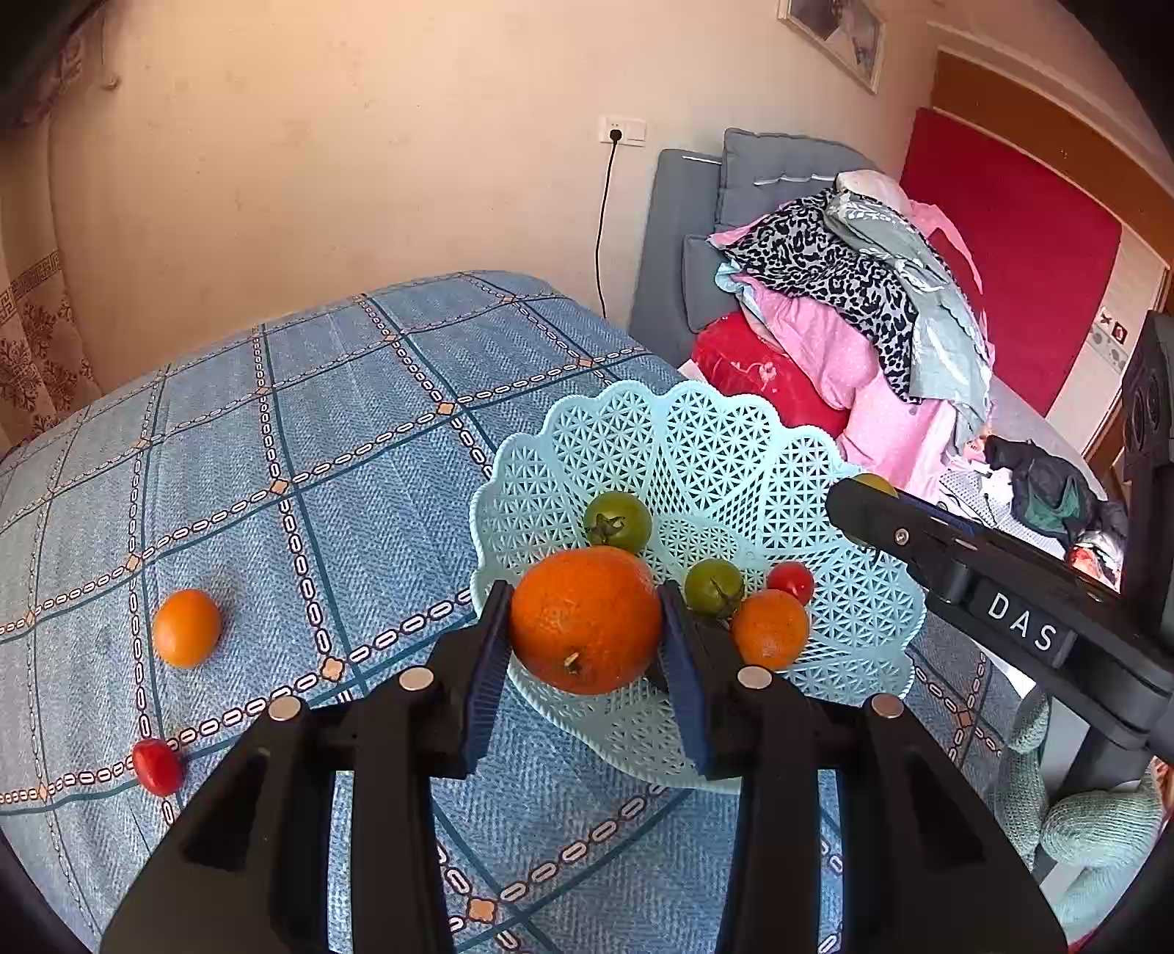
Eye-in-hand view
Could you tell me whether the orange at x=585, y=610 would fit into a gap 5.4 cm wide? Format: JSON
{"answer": true}

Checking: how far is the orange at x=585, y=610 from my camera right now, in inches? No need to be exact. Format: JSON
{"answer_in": 4}

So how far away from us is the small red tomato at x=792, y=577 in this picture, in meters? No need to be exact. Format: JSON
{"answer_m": 0.20}

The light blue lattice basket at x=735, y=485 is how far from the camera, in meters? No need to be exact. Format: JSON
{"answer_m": 0.26}

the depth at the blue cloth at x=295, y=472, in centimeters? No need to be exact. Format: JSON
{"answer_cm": 25}

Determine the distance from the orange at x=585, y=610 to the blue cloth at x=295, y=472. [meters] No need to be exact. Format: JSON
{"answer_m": 0.24}

